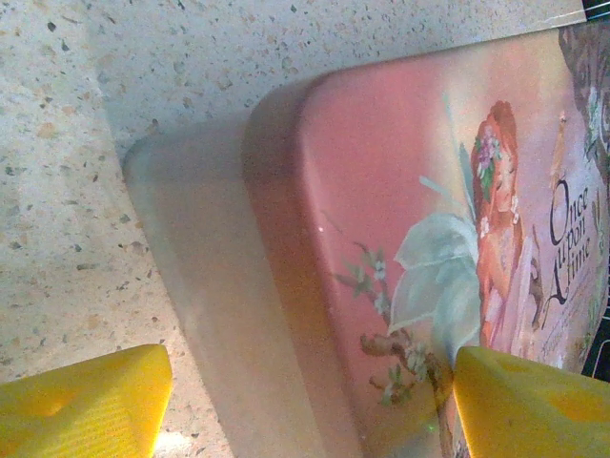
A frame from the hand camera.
Estimate depth: the spot at pixel column 273, row 212.
=> 2.4 in
Does the spot at pixel column 349, row 214 fall at a range of less than 5 in from the camera? Yes or no?
=> yes
I'd like to know which is nearer the camera: the spot at pixel column 154, row 121 or the spot at pixel column 478, row 424.
=> the spot at pixel column 478, row 424
